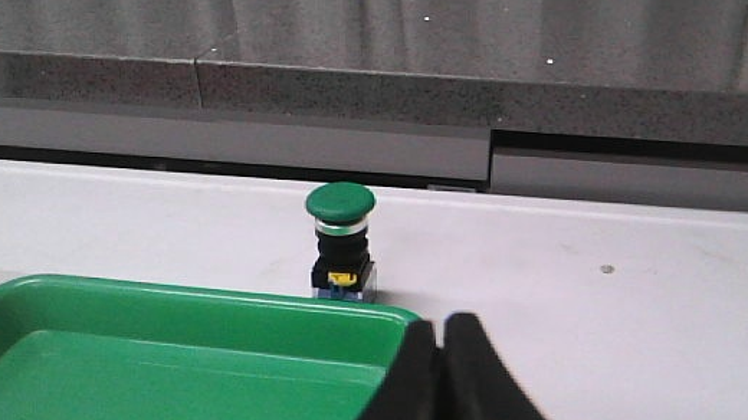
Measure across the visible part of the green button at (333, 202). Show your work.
Real span ≈ 3.7 cm
Opposite edges: (305, 202), (374, 202)
Span in pixels = 374 - 305 = 69 px
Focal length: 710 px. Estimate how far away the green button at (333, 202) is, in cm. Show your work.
Distance = focal length · real span / span in pixels = 710 · 3.7 / 69 = 38.1 cm
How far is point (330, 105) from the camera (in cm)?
53.6
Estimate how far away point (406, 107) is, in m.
0.529
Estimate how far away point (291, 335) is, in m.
0.385
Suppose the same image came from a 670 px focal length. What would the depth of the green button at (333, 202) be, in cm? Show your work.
Distance = focal length · real span / span in pixels = 670 · 3.7 / 69 = 35.9 cm
